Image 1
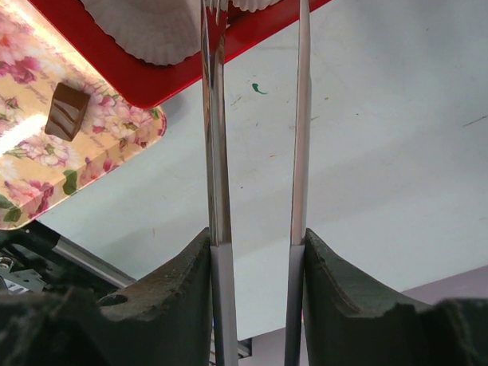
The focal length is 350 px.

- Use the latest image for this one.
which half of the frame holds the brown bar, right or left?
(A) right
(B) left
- (B)
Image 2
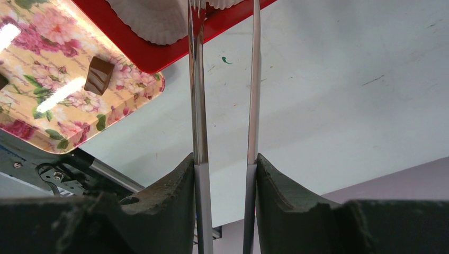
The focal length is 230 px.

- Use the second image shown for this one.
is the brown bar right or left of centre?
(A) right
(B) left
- (B)
